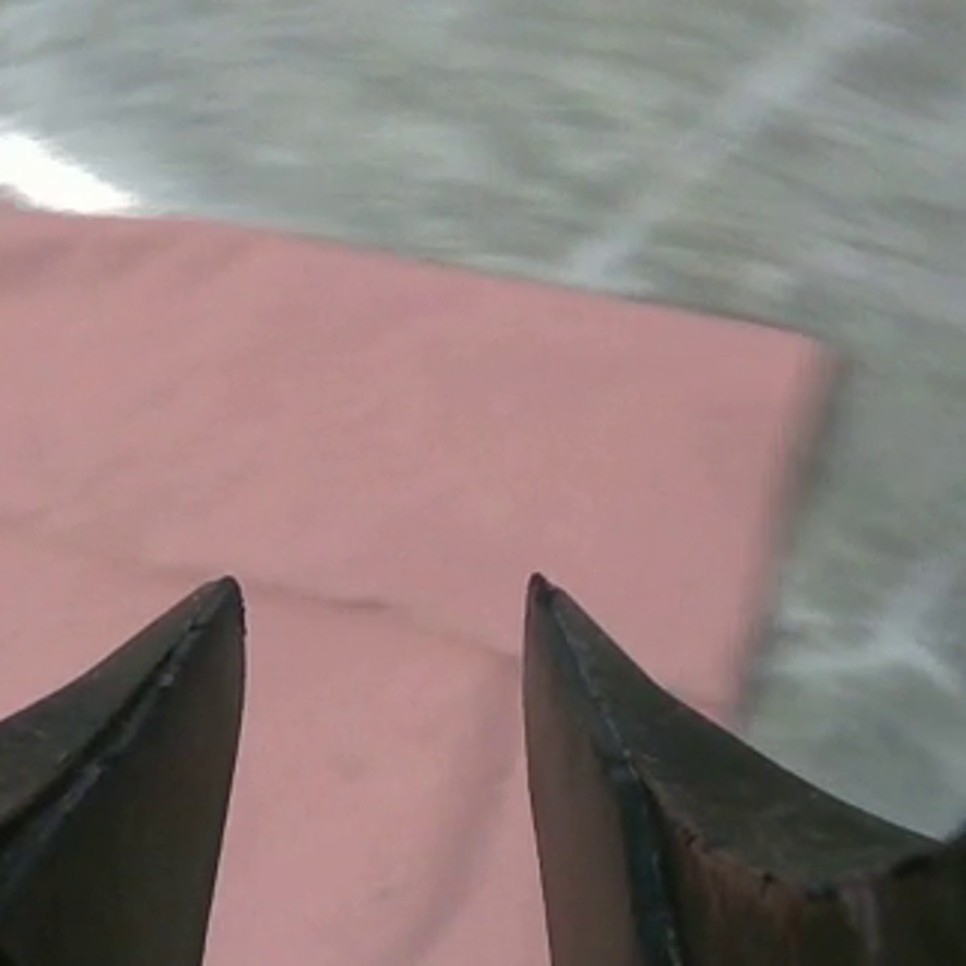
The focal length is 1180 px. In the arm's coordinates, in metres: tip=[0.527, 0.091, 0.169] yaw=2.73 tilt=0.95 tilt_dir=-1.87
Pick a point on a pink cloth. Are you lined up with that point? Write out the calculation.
Pink cloth: at (22, 424)
Going straight down, the gripper lands at: (500, 578)
Offset right in the picture ≈ -0.133 m
Offset up in the picture ≈ 0.042 m
Picture right, in the arm's axes = (cos(yaw), sin(yaw)) = (cos(2.73), sin(2.73)) = (-0.916, 0.400)
Picture up, in the arm's axes = (-sin(yaw), cos(yaw)) = (-0.400, -0.916)
Move = offset right × picture right + offset up × picture up = -0.133 × (-0.916, 0.400) + 0.042 × (-0.400, -0.916) = (0.105, -0.092) m
Goal = tip + move = (0.527, 0.091) + (0.105, -0.092) = (0.632, -0.001) m
Distance to move = √(0.105² + (-0.092)²) = 0.140 m
Lined up (within 0.02 m)? 0.140 ≥ 0.02, so no
